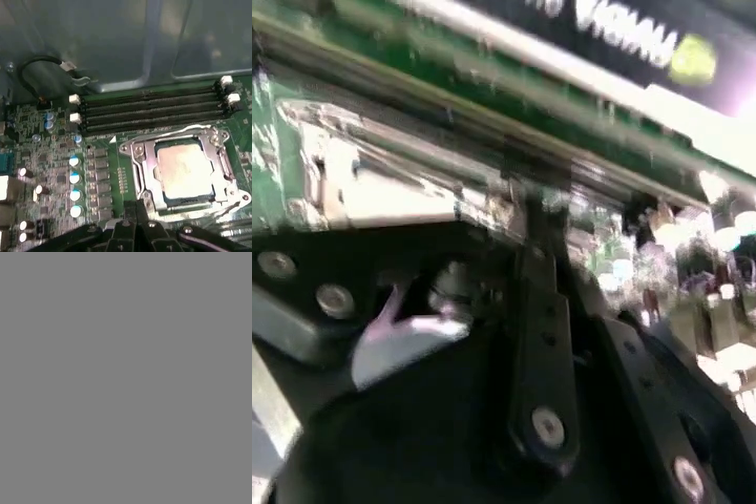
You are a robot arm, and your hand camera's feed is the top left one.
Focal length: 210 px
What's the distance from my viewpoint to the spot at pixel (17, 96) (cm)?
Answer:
About 20.0 cm from the camera.
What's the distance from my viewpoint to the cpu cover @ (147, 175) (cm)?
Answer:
About 17.6 cm from the camera.
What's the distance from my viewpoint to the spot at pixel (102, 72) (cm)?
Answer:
About 19.4 cm from the camera.
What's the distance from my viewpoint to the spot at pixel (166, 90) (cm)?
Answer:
About 21.3 cm from the camera.
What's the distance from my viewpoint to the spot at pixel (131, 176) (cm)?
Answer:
About 18.0 cm from the camera.
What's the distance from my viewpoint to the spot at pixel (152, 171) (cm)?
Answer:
About 17.6 cm from the camera.
